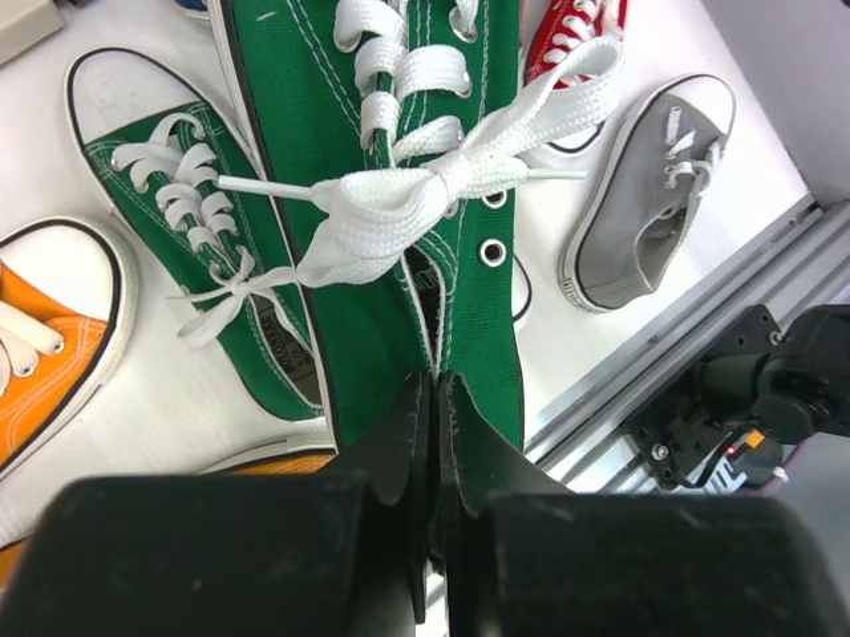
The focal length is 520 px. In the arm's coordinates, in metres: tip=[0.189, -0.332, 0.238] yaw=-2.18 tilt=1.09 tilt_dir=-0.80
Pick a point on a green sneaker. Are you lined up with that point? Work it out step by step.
Green sneaker: at (396, 138)
Where the gripper would land if lowered vertically: (330, 404)
Gap right in the picture ≈ -0.021 m (as if seen from straight overhead; perspective puts the point's pixel right of the landing spot)
Gap up in the picture ≈ 0.055 m
Picture right, in the arm's axes = (cos(yaw), sin(yaw)) = (cos(-2.18), sin(-2.18)) = (-0.572, -0.820)
Picture up, in the arm's axes = (-sin(yaw), cos(yaw)) = (0.820, -0.572)
Move = gap right × picture right + gap up × picture up = -0.021 × (-0.572, -0.820) + 0.055 × (0.820, -0.572) = (0.057, -0.014) m
Goal = tip + move = (0.189, -0.332) + (0.057, -0.014) = (0.246, -0.346) m
Length of the move = √(0.057² + (-0.014)²) = 0.059 m
Lined up (within 0.02 m)? 0.059 ≥ 0.02, so no
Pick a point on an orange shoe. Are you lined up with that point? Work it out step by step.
Orange shoe: at (69, 285)
Where the gripper would land if lowered vertically: (330, 404)
Gap right in the picture ≈ -0.149 m
Gap up in the picture ≈ 0.061 m
Picture right, in the arm's axes = (cos(yaw), sin(yaw)) = (cos(-2.18), sin(-2.18)) = (-0.572, -0.820)
Picture up, in the arm's axes = (-sin(yaw), cos(yaw)) = (0.820, -0.572)
Move = gap right × picture right + gap up × picture up = -0.149 × (-0.572, -0.820) + 0.061 × (0.820, -0.572) = (0.135, 0.087) m
Goal = tip + move = (0.189, -0.332) + (0.135, 0.087) = (0.324, -0.245) m
Length of the move = √(0.135² + 0.087²) = 0.161 m
Lined up (within 0.02 m)? 0.161 ≥ 0.02, so no
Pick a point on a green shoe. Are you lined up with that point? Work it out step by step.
Green shoe: at (157, 145)
Where the gripper would land if lowered vertically: (330, 404)
Gap right in the picture ≈ -0.111 m
Gap up in the picture ≈ 0.143 m
Picture right, in the arm's axes = (cos(yaw), sin(yaw)) = (cos(-2.18), sin(-2.18)) = (-0.572, -0.820)
Picture up, in the arm's axes = (-sin(yaw), cos(yaw)) = (0.820, -0.572)
Move = gap right × picture right + gap up × picture up = -0.111 × (-0.572, -0.820) + 0.143 × (0.820, -0.572) = (0.181, 0.009) m
Goal = tip + move = (0.189, -0.332) + (0.181, 0.009) = (0.370, -0.323) m
Length of the move = √(0.181² + 0.009²) = 0.181 m
Lined up (within 0.02 m)? 0.181 ≥ 0.02, so no
